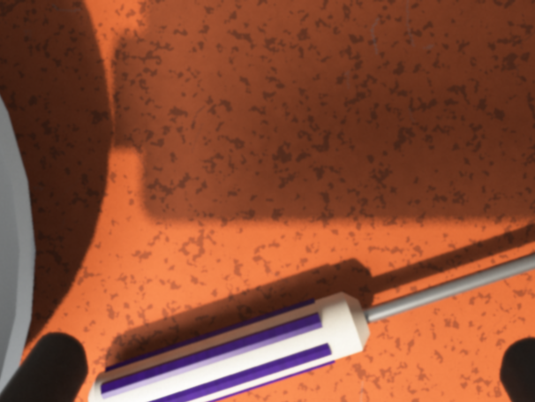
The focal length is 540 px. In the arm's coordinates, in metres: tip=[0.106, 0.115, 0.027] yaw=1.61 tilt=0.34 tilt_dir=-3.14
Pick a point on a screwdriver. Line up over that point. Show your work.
Screwdriver: pixel (290, 341)
Going straight down, the gripper lands at: (289, 297)
Error right in the picture ≈ 0.001 m
Error up in the picture ≈ -0.006 m
Picture right, in the arm's axes = (cos(yaw), sin(yaw)) = (cos(1.61), sin(1.61)) = (-0.039, 0.999)
Picture up, in the arm's axes = (-sin(yaw), cos(yaw)) = (-0.999, -0.039)
Move = error right × picture right + error up × picture up = 0.001 × (-0.039, 0.999) + (-0.006) × (-0.999, -0.039) = (0.006, 0.001) m
Goal = tip + move = (0.106, 0.115) + (0.006, 0.001) = (0.112, 0.116) m
Distance to move = √(0.006² + 0.001²) = 0.006 m
Lined up to begin with (within 0.02 m)? 0.006 < 0.02, so yes
